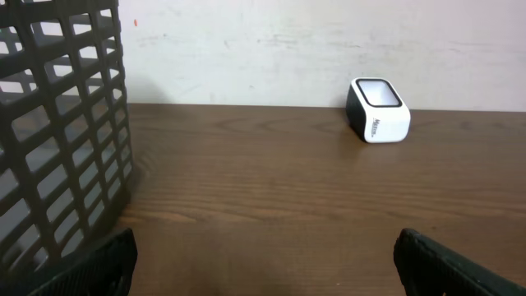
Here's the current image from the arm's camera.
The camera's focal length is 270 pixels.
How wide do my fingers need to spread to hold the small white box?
about 11.4 centimeters
